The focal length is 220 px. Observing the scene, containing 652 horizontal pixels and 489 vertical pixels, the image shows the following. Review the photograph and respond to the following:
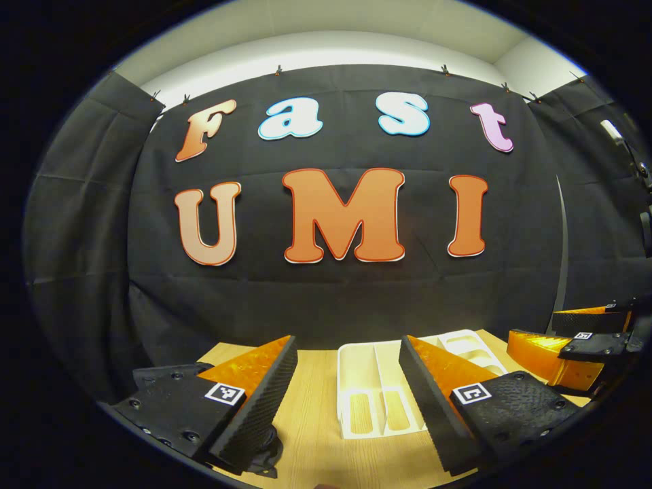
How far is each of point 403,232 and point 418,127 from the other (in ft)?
1.38

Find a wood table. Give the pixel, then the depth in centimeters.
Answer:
(312,407), 41.1 centimeters

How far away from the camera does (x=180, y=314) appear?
76.7 centimetres

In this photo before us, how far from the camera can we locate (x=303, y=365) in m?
0.64

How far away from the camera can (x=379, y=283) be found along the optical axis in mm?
672

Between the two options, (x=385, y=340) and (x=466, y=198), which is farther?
(x=385, y=340)

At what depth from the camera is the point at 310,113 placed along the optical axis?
61.4 cm

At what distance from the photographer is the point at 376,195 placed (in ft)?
2.07

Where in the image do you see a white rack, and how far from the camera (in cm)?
[363, 370], 47.4 cm

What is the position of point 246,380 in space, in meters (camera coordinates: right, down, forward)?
(-0.040, 0.074, 0.080)

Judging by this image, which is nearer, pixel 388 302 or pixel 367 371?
pixel 367 371

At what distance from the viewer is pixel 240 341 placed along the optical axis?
758mm

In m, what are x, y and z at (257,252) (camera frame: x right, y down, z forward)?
(-0.226, 0.028, 0.692)

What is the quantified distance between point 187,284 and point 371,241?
0.74 m

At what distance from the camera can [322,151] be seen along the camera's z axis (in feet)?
2.06

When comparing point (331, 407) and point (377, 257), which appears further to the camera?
point (377, 257)

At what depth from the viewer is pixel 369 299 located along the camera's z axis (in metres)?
0.68

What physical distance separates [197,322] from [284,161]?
80.9 centimetres

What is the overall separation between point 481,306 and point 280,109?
3.710ft
